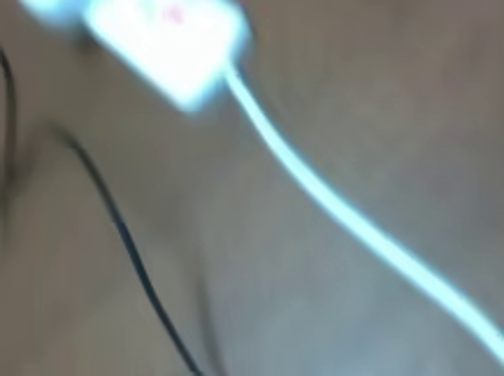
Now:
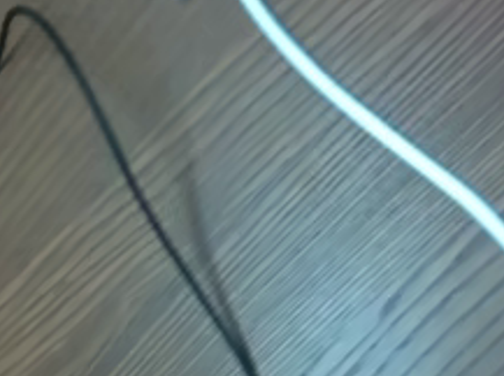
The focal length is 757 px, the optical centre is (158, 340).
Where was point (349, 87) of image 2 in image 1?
[352, 202]
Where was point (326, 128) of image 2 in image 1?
[331, 241]
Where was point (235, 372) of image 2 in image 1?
out of view
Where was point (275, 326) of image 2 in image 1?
out of view
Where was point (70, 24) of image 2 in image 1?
[93, 138]
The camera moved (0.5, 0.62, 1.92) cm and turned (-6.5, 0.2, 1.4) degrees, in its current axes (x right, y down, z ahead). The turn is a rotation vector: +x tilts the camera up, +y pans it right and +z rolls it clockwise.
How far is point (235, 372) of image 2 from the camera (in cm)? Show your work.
Match in image 1: out of view, so can't triangulate
Estimated depth ≈ 42.6 cm
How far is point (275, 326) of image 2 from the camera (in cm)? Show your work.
Match in image 1: out of view, so can't triangulate
Estimated depth ≈ 41.7 cm
